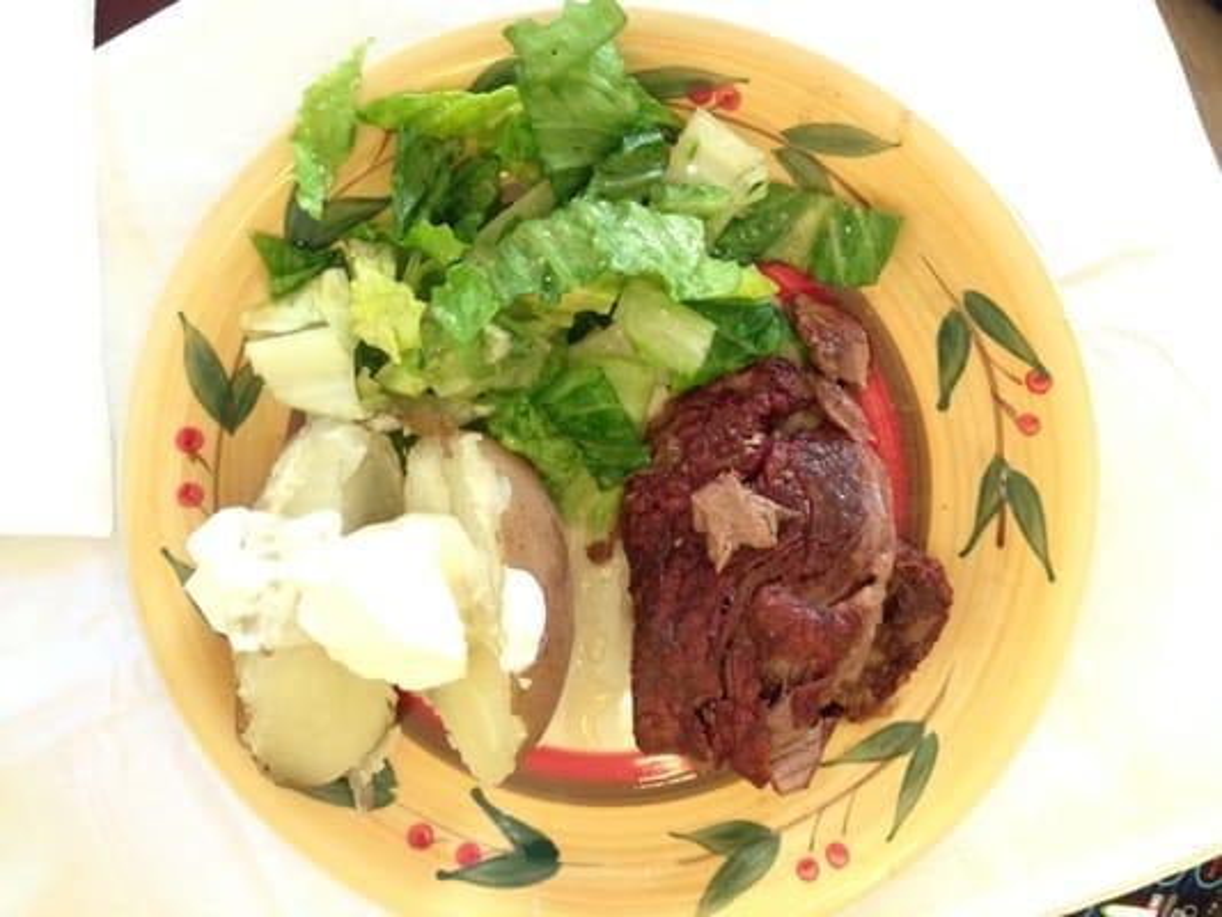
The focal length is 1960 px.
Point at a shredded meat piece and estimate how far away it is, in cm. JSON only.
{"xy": [734, 519], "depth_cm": 54.1}
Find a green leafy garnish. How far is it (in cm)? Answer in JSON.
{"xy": [581, 262], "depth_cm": 53.2}
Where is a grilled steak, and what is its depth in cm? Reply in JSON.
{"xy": [769, 567], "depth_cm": 55.1}
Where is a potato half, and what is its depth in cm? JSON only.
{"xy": [507, 544], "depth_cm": 52.8}
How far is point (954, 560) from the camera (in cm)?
58.1
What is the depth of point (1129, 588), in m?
0.600
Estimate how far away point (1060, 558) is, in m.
0.566
